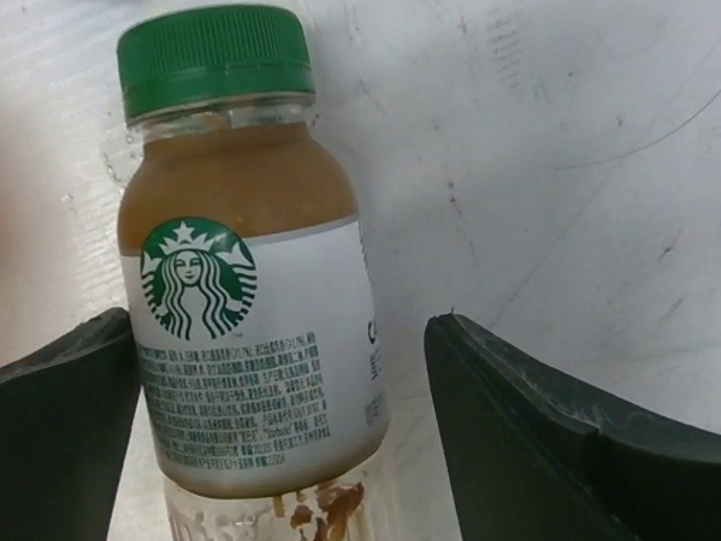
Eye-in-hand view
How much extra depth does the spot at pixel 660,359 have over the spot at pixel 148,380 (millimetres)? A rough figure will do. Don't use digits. Forty-nine millimetres.
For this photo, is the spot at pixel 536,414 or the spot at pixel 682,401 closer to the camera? The spot at pixel 536,414.
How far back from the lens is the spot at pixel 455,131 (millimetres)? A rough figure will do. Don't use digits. One hundred fifty-seven millimetres.
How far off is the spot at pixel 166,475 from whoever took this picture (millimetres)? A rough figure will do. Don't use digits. One hundred twenty-one millimetres.
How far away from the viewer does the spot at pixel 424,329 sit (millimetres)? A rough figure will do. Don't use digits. One hundred sixty-five millimetres.
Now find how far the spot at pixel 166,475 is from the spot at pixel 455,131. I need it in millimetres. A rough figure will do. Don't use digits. One hundred five millimetres.
